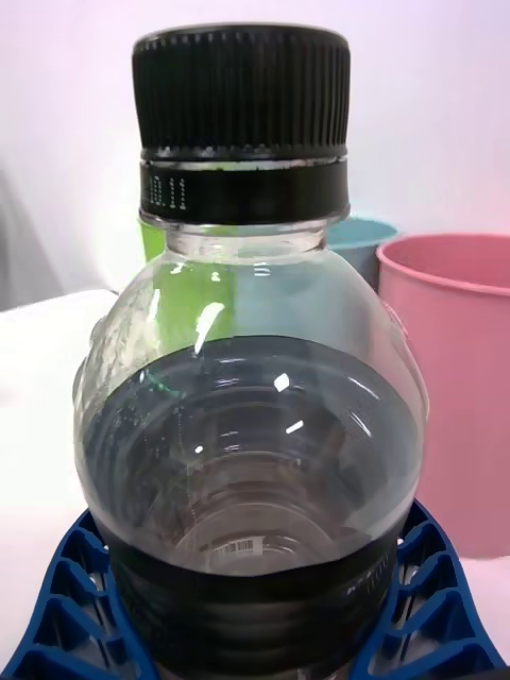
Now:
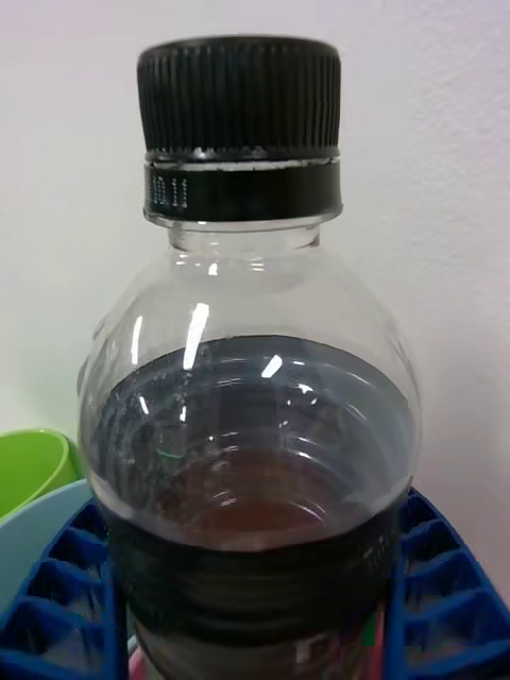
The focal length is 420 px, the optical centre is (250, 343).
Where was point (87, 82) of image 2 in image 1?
out of view
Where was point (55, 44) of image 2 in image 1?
out of view
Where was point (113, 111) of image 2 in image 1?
out of view
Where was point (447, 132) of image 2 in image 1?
out of view
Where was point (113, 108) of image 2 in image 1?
out of view
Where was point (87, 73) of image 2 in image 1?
out of view
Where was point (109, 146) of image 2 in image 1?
out of view
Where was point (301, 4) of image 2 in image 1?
out of view
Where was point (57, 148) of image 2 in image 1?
out of view
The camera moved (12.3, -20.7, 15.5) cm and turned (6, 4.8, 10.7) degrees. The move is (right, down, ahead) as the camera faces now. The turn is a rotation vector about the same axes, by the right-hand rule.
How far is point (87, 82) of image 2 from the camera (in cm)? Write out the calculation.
Same point in image 1: out of view, so can't triangulate
Estimated depth: about 29.2 cm
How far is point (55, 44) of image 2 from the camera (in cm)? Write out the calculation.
Same point in image 1: out of view, so can't triangulate
Estimated depth: about 28.8 cm
